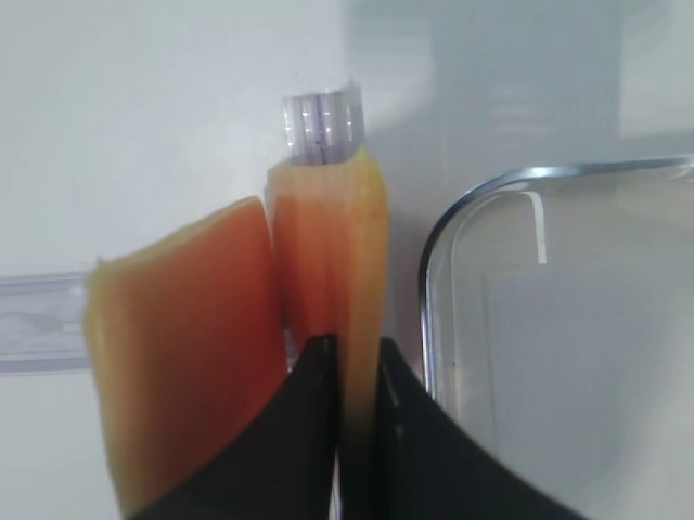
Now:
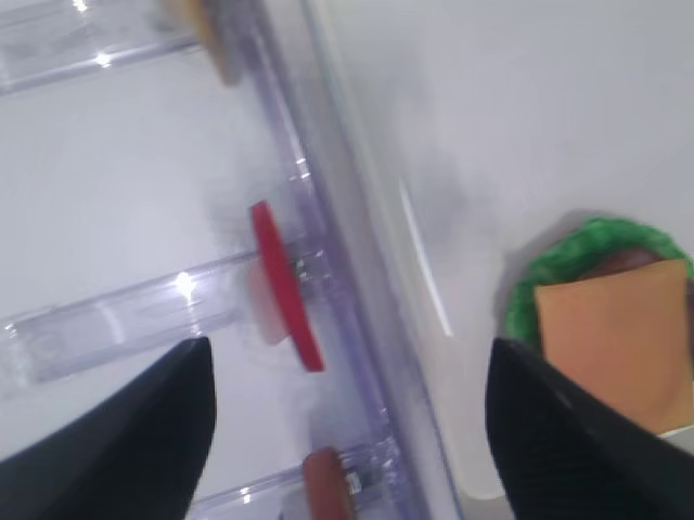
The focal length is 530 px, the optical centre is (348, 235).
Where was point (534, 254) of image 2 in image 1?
out of view
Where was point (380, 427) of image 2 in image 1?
out of view
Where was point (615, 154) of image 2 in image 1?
out of view
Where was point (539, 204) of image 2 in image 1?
out of view
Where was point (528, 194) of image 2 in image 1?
out of view
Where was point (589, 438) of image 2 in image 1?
on the gripper
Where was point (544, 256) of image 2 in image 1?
out of view
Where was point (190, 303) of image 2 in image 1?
out of view
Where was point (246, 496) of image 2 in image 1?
out of view
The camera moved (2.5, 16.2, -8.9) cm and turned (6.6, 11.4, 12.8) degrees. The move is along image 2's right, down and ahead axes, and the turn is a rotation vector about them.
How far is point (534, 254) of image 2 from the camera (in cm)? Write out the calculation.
Match in image 1: out of view, so can't triangulate
Depth: about 30.4 cm
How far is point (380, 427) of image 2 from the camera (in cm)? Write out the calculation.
Match in image 1: out of view, so can't triangulate
Depth: about 30.7 cm
